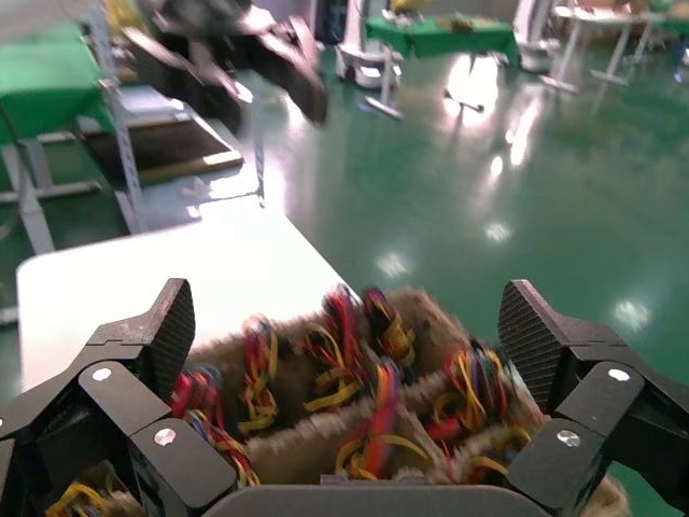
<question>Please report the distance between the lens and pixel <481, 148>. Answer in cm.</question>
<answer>299.8</answer>
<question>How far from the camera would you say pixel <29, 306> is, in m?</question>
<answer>0.806</answer>
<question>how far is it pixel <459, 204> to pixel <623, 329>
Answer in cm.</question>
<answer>94.8</answer>
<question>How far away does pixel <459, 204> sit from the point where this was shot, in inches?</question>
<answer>94.7</answer>
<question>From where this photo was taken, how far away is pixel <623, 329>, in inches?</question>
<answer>68.9</answer>
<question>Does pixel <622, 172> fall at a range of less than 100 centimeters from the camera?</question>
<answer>No.</answer>
